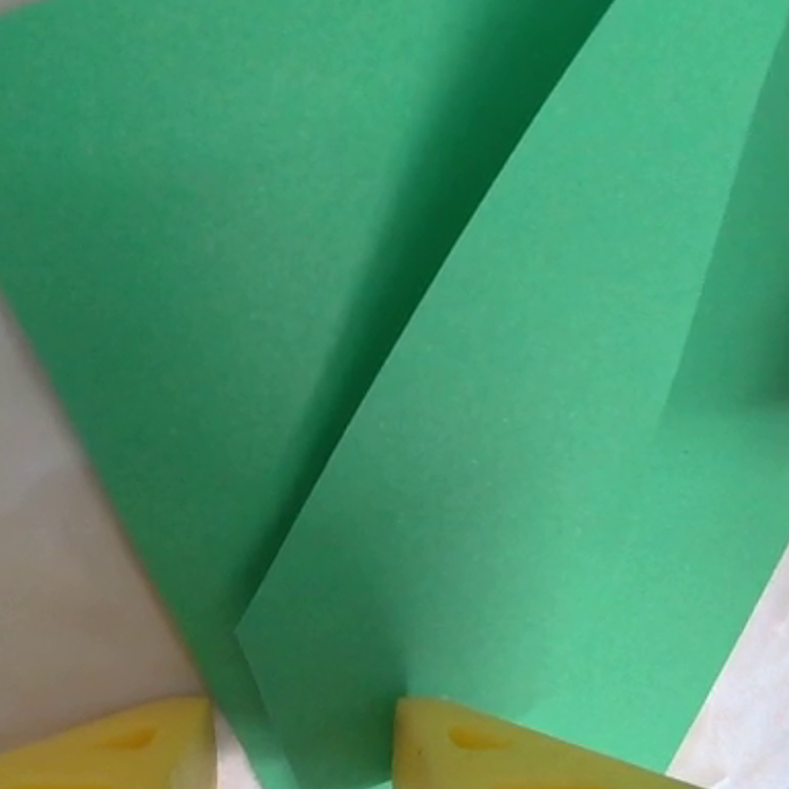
Operator: how should u move the fingers to reach the green paper at (542, 533) (side, height, depth)
A rough figure will do.
Robot: To get to the green paper at (542, 533): 1 inch to the right, 1 inch up and 1 inch forward.
